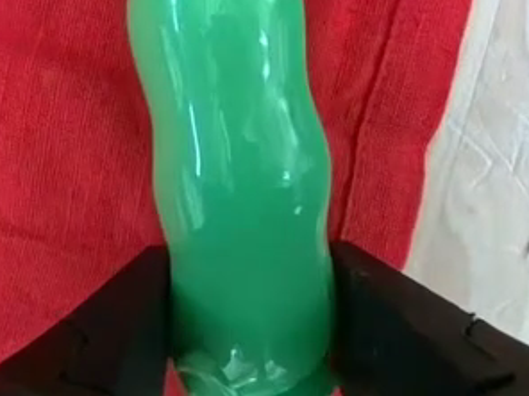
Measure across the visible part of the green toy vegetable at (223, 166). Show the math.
Physical size ≈ 2.6 cm
Opposite edges: (152, 176), (327, 152)
Size in the image = √((327 - 152)² + (176 - 152)²) = 177 px
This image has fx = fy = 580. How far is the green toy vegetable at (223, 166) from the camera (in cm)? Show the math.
Distance from the camera = focal length · physical size / size in the image = 580 · 2.6 / 177 = 8.5 cm
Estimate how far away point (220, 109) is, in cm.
8.0
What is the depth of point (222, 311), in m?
0.085
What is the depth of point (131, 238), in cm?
10.0
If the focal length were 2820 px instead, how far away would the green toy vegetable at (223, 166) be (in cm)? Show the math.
Distance from the camera = focal length · physical size / size in the image = 2820 · 2.6 / 177 = 41.4 cm
